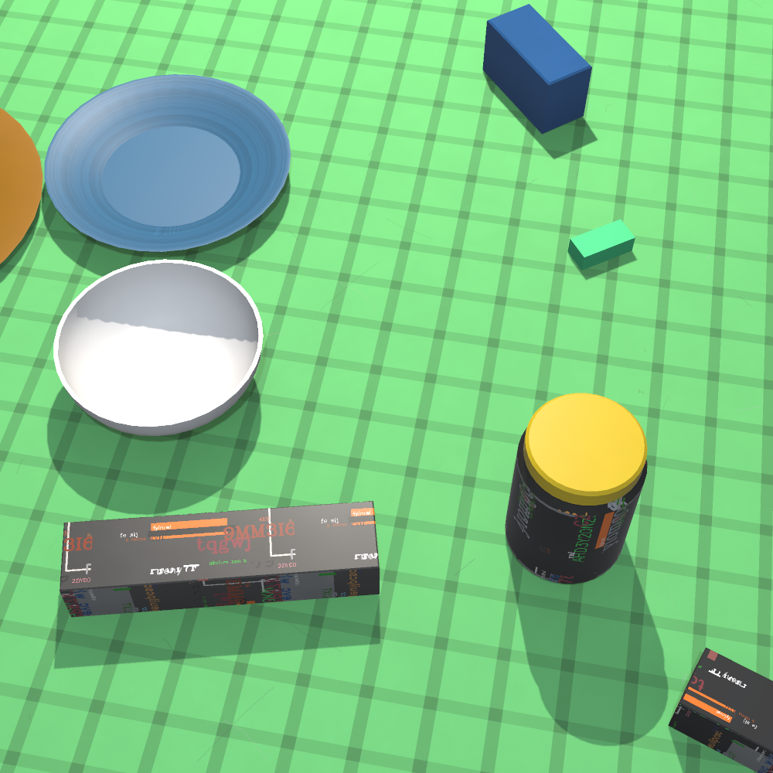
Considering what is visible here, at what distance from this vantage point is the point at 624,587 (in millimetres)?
840

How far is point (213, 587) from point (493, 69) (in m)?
0.527

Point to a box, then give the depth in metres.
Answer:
(219, 559), 0.806 metres

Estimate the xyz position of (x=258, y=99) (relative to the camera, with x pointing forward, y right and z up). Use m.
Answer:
(1.063, -0.105, 0.235)

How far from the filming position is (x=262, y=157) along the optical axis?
104.0cm

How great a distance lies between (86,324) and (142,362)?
4.8 cm

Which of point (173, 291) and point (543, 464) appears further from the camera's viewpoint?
point (173, 291)

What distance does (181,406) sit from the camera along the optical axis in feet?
2.993

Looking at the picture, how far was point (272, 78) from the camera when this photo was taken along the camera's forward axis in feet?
3.641

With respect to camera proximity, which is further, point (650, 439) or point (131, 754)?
point (650, 439)

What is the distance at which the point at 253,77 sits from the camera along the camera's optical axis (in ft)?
3.643

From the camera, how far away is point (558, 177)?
1046 millimetres

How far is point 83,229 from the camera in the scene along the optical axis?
981 mm

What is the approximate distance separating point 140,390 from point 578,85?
43.1 cm

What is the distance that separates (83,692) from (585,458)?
337 mm

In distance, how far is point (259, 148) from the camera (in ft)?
3.431

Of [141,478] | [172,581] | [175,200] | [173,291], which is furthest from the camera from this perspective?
[175,200]

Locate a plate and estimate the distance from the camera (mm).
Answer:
(167, 162), 1047 mm

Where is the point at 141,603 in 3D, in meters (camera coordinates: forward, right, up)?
(0.817, -0.154, -0.136)
